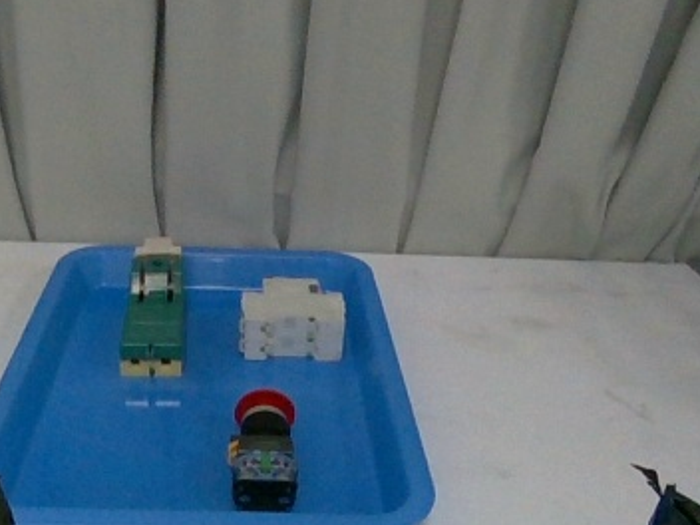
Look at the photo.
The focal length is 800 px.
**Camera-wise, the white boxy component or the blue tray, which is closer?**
The blue tray is the nearer one.

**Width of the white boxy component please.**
Best guess: 75 mm.

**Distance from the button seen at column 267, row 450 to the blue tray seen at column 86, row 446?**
About 123 mm apart.

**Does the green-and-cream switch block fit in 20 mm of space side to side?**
no

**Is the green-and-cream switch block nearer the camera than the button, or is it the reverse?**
Should be the button.

